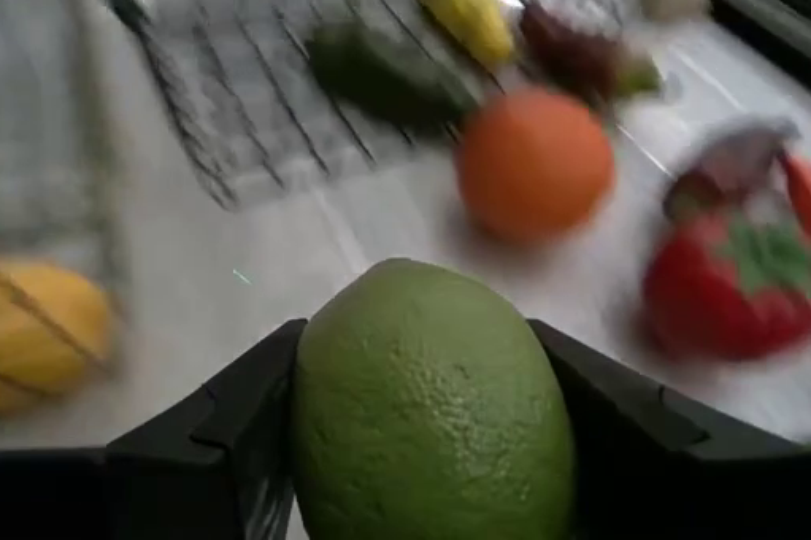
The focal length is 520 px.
Operator: Dragging both straight at the camera, does the tomato at pixel [743, 278] reach it after the green round fruit at pixel [432, 431]?
Robot: yes
Operator: An instruction says 'move ___ from the tomato at pixel [743, 278] to reach the green round fruit at pixel [432, 431]' in the camera's view. Which word would make it wrong, left or right?
Robot: right
Operator: If a hook dragged the tomato at pixel [743, 278] horizontally until it lined up with the picture's centre, would it move left or right?
Robot: left
Operator: In top-left-origin pixel coordinates, would checking whether the y of the tomato at pixel [743, 278] is below the y of the green round fruit at pixel [432, 431] numerically return true?
Robot: yes
Operator: If you slide a card upward over the picture from the bottom, which of the green round fruit at pixel [432, 431] or the tomato at pixel [743, 278] disappears sooner?
Robot: the green round fruit
